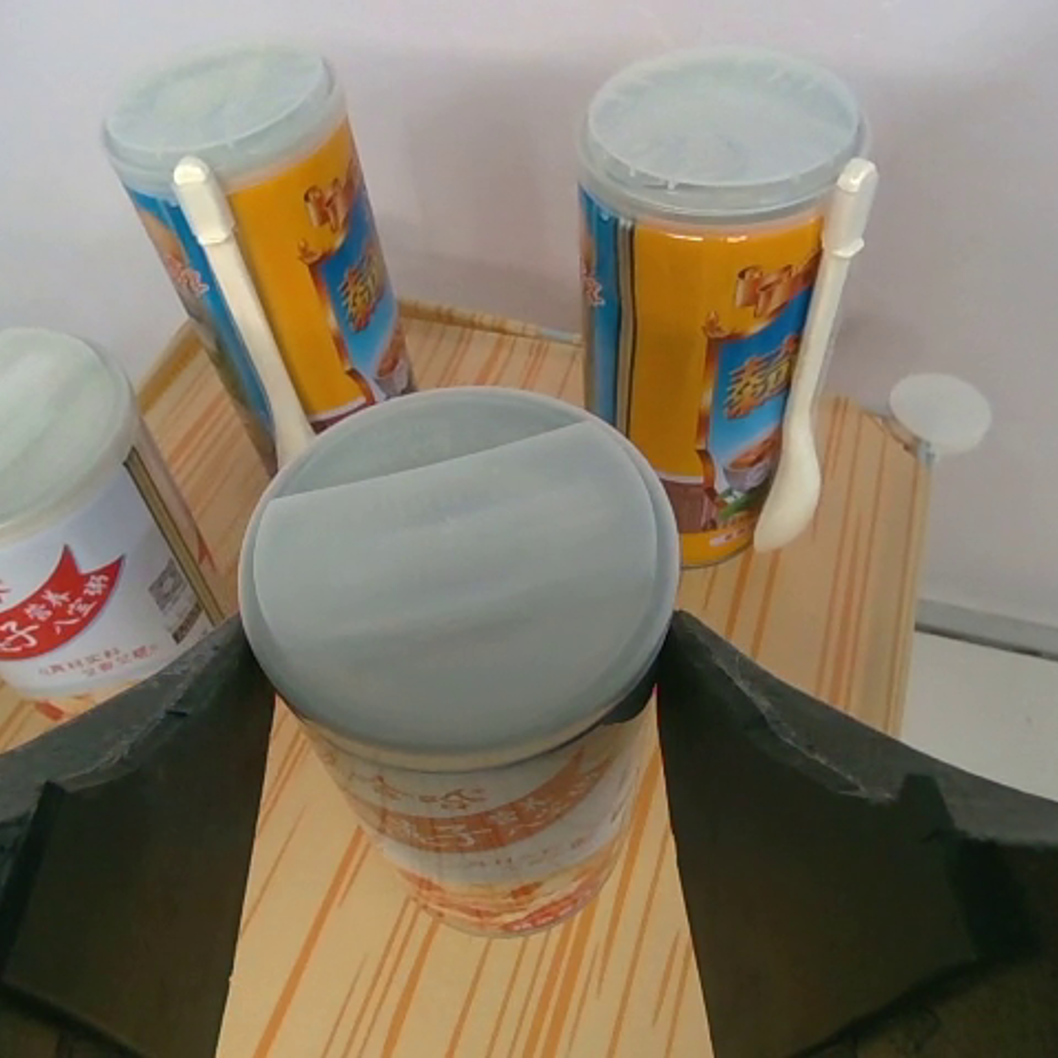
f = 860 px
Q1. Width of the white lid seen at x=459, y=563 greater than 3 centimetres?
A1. yes

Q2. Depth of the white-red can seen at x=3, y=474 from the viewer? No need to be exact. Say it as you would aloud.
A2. eighteen centimetres

